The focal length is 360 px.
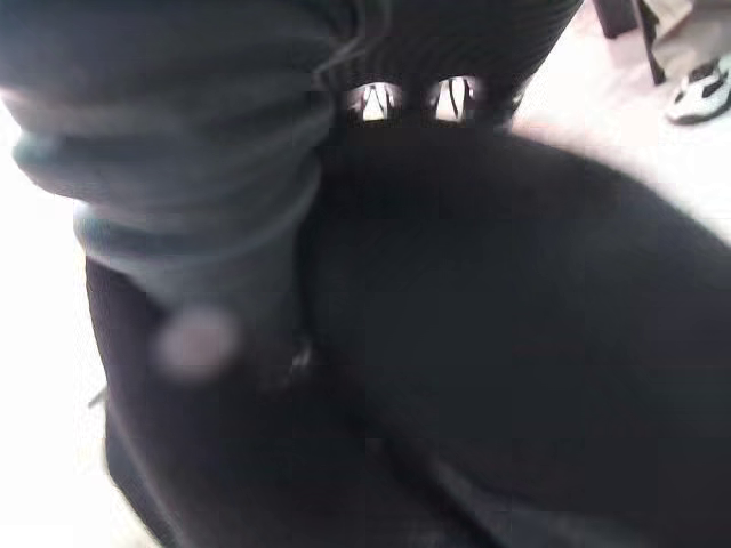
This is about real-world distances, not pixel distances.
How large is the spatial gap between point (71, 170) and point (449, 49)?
2.96 inches

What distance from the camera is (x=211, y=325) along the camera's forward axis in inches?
3.05

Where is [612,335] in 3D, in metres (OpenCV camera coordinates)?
(0.051, 0.009, 0.070)

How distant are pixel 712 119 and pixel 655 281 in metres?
1.121

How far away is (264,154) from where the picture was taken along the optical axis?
0.076 m

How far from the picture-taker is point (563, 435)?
6.4cm

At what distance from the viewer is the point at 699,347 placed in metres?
0.078

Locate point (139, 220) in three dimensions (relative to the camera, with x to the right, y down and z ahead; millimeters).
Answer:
(-39, -13, 67)

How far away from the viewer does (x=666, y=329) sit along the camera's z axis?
0.257ft

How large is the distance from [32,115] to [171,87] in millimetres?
27

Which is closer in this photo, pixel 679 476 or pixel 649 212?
pixel 679 476

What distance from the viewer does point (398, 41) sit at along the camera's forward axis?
69 mm

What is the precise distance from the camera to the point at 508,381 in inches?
2.64

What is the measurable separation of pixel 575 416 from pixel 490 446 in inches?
0.61

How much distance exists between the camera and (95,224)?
6.3 centimetres

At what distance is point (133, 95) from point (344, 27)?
3.6 cm

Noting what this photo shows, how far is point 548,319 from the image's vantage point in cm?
7.1

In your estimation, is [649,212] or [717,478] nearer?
[717,478]

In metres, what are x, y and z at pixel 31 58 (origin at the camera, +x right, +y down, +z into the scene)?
(-0.046, -0.033, 0.051)
